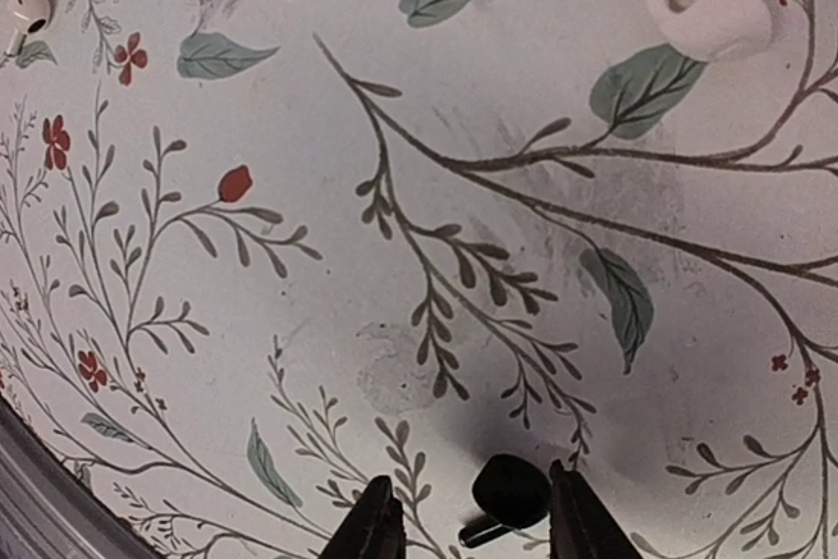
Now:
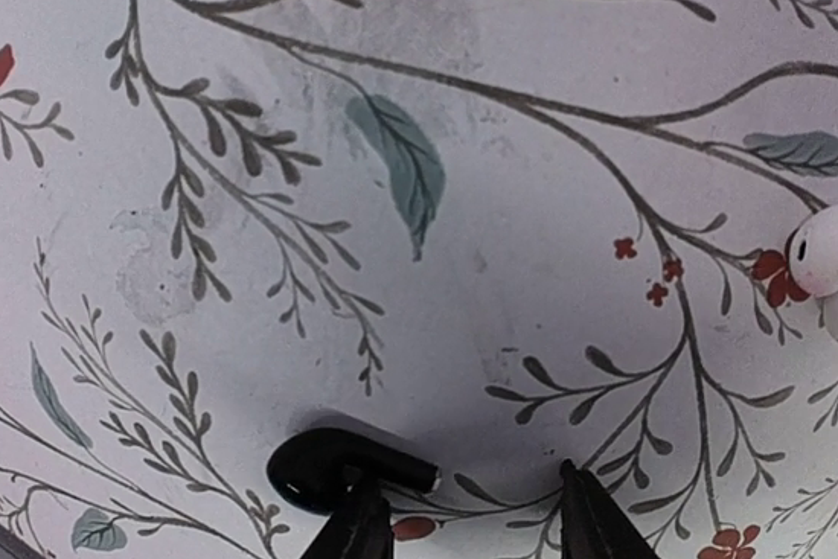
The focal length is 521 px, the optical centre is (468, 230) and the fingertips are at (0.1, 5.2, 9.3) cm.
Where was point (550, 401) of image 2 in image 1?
[713, 476]
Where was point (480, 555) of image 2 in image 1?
out of view
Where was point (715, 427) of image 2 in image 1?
[834, 496]
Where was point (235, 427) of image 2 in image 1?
[452, 496]
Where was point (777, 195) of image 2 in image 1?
out of view
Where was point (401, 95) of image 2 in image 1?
[624, 249]
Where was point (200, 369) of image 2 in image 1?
[429, 450]
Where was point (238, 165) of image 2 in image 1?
[485, 296]
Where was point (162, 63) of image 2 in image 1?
[414, 206]
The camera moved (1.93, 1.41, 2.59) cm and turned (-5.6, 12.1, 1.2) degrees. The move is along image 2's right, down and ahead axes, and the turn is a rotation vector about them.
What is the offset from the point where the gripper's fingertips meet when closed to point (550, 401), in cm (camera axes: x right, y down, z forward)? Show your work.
In image 1: (713, 476)
Lens distortion: too large to triangulate
Depth by eye: about 8.9 cm
Right of the camera: about 1.5 cm
Down from the camera: about 3.1 cm
Offset = (right, down, depth) - fingertips = (1.5, 3.1, 8.9) - (0.1, 5.2, 9.3) = (1.4, -2.1, -0.4) cm
If I closed now, would that point be between the fingertips? no
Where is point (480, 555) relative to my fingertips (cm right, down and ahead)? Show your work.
In image 1: out of view, so can't triangulate
Depth by eye: about 9.9 cm
Right of the camera: about 0.3 cm
Down from the camera: about 7.2 cm
Offset = (right, down, depth) - fingertips = (0.3, 7.2, 9.9) - (0.1, 5.2, 9.3) = (0.2, 2.0, 0.6) cm
If I closed now, would that point be between the fingertips? no
